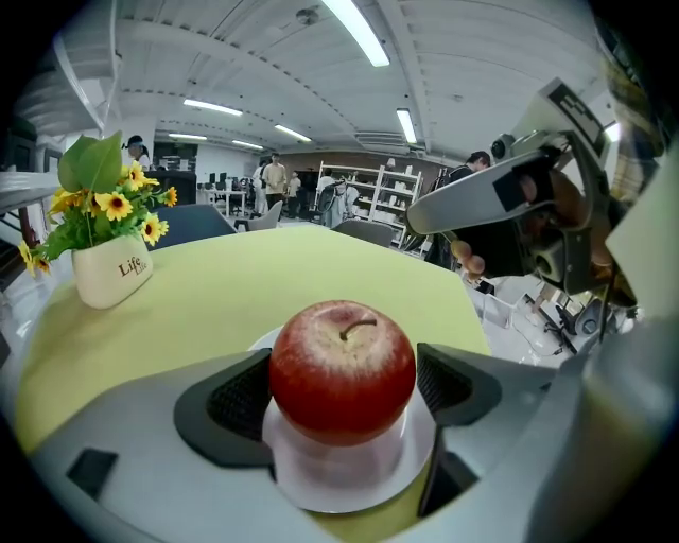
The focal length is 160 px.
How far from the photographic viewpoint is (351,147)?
159.82 inches

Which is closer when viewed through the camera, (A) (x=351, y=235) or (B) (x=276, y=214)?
(A) (x=351, y=235)

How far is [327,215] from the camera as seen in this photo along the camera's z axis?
2.671m

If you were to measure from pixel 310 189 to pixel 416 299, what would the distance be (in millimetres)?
5084

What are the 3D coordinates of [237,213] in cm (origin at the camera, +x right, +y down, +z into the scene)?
(-335.2, -182.8, 442.4)

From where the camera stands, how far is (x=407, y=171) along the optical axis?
347.3 cm

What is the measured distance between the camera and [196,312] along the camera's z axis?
0.132 metres

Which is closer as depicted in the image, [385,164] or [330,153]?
[385,164]

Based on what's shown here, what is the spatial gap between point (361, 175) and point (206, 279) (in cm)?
493.1

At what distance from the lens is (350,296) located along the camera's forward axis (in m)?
0.224

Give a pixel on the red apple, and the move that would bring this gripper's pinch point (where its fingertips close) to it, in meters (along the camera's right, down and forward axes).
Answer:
(342,365), offset (-0.008, -0.018, -0.055)

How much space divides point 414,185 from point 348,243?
414.3 centimetres

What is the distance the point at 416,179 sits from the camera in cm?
345.6

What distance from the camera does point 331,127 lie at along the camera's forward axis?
341.1 centimetres

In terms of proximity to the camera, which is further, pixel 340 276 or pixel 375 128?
pixel 375 128

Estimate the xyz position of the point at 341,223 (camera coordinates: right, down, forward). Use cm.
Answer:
(-0.5, -21.8, 71.4)

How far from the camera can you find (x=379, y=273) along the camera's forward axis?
32.8cm

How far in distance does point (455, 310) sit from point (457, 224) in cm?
22.0
